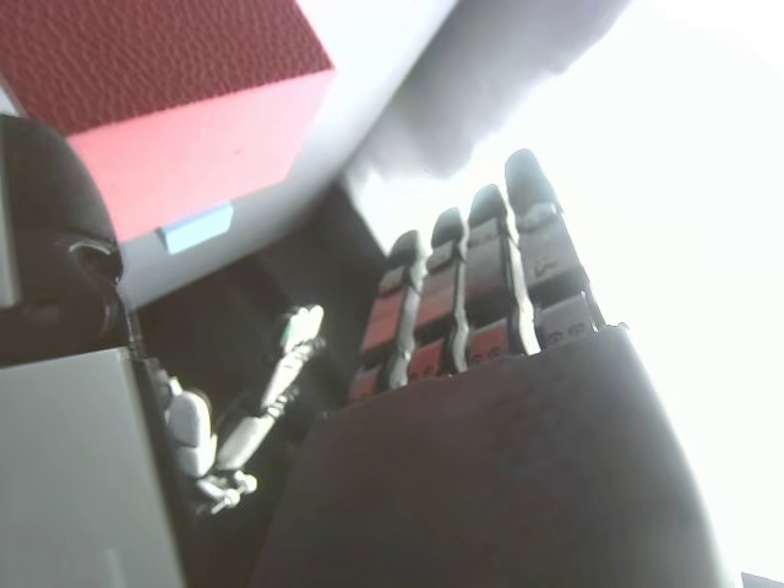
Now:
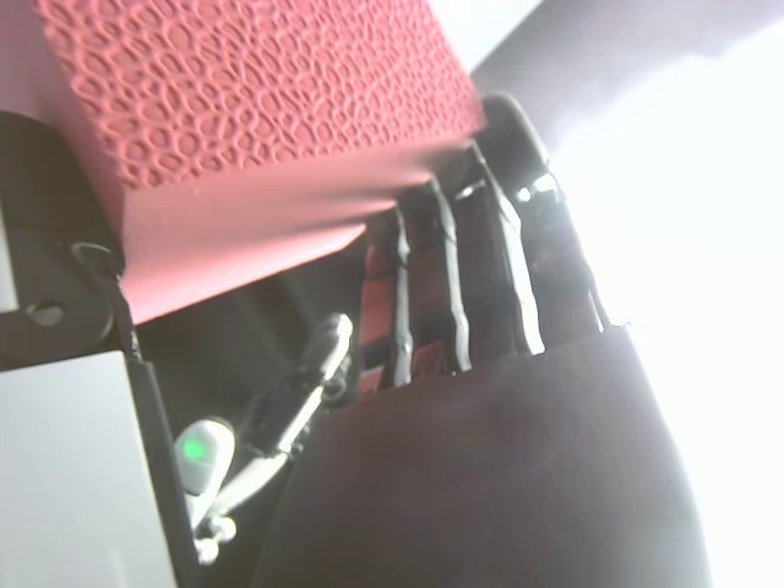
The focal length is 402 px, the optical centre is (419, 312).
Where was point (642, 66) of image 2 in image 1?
[518, 83]
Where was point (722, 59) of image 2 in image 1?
[570, 74]
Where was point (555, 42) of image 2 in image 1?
[454, 68]
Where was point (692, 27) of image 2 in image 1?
[545, 52]
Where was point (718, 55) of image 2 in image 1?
[567, 71]
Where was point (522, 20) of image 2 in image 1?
[426, 53]
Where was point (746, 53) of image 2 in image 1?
[585, 68]
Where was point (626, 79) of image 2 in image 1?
[509, 93]
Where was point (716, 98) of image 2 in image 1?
[573, 103]
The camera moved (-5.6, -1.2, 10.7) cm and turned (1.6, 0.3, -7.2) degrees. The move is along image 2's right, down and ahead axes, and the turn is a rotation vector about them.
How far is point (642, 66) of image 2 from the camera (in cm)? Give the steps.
In image 1: (518, 83)
Lens distortion: small
With the camera's turn undone = (518, 83) rotated by (-1.6, -0.3, 7.2) degrees = (541, 112)
Parallax in x = 541 - 642 = -101 px
Pixels from centre = 541 - 419 = 122 px
Depth = (focal length * move right - pixels from centre * move ahead) / parallax = (402 * (-5.6) - 122 * 10.7) / (-101) = (-2251.2 - 1305.4) / (-101) = -3556.6 / (-101) = 35.2 cm
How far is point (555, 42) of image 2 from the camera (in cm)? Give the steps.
In image 1: (454, 68)
Lens distortion: small
With the camera's turn undone = (454, 68) rotated by (-1.6, -0.3, 7.2) degrees = (480, 89)
Parallax in x = 480 - 555 = -75 px
Pixels from centre = 480 - 419 = 61 px
Depth = (focal length * move right - pixels from centre * move ahead) / parallax = (402 * (-5.6) - 61 * 10.7) / (-75) = (-2251.2 - 652.7) / (-75) = -2903.9 / (-75) = 38.7 cm
